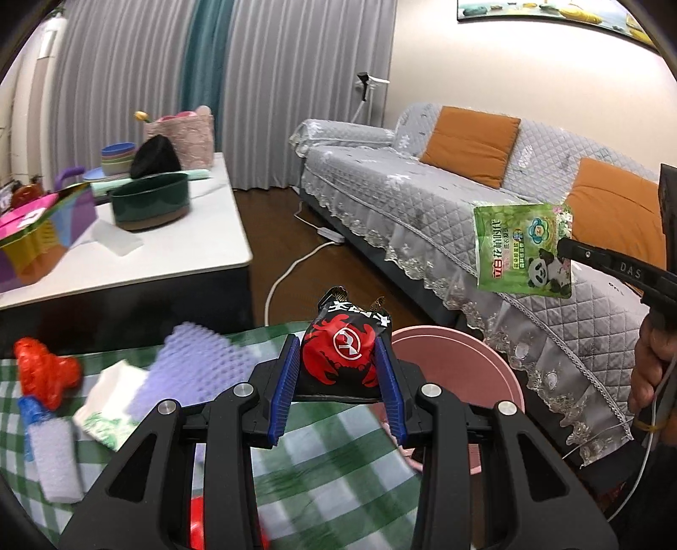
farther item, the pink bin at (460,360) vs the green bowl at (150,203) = pink bin
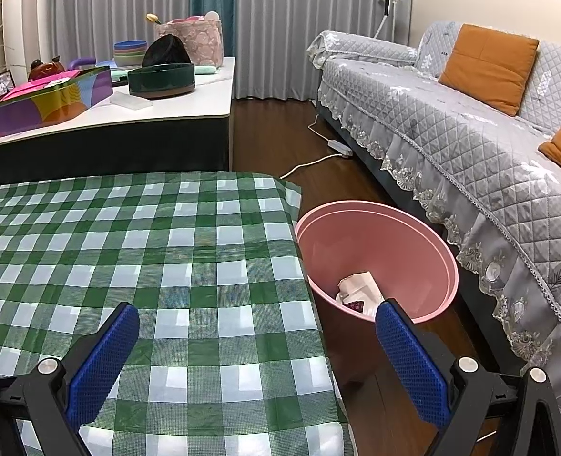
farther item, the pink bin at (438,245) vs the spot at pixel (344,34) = spot at pixel (344,34)
